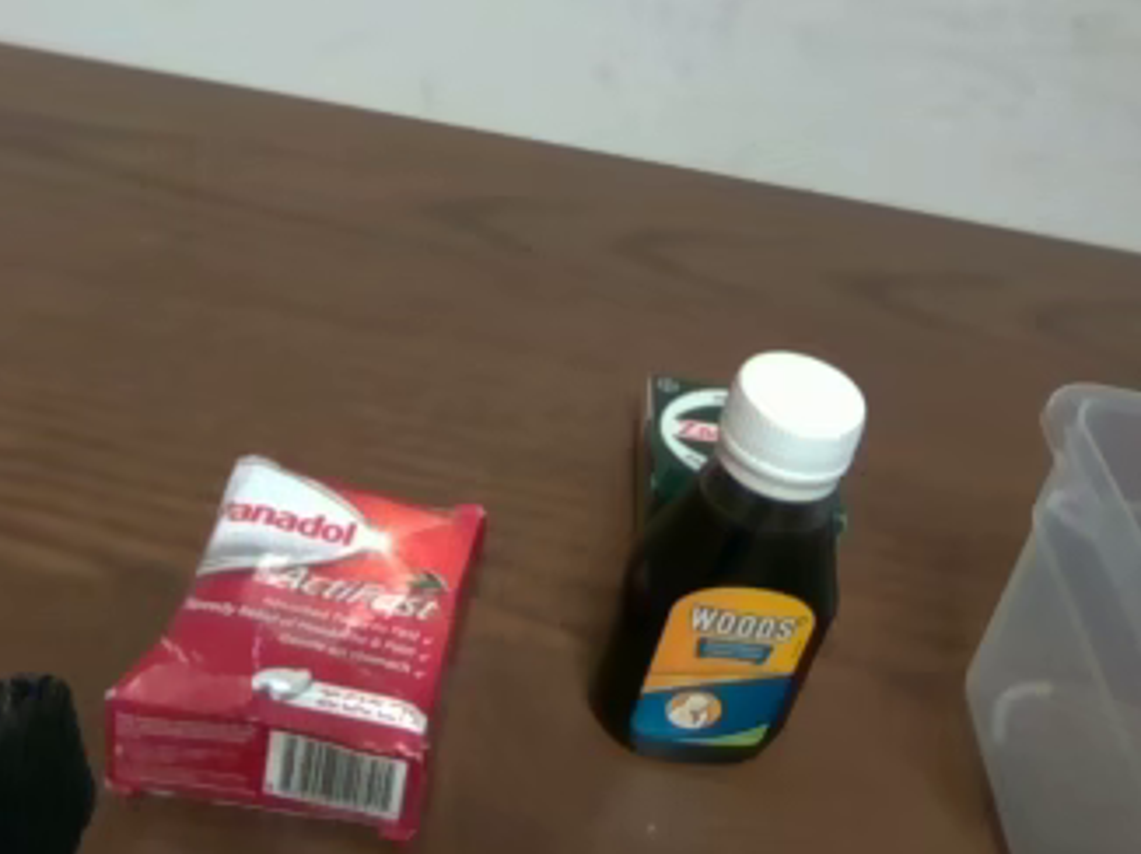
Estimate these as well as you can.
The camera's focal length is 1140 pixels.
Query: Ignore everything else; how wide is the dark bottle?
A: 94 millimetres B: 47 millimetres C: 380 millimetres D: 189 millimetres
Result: B
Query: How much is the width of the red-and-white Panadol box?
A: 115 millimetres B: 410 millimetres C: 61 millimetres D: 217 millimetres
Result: C
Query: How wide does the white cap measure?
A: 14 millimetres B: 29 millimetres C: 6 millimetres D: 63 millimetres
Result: B
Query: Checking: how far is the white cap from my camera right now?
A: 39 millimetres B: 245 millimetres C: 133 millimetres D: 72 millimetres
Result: B
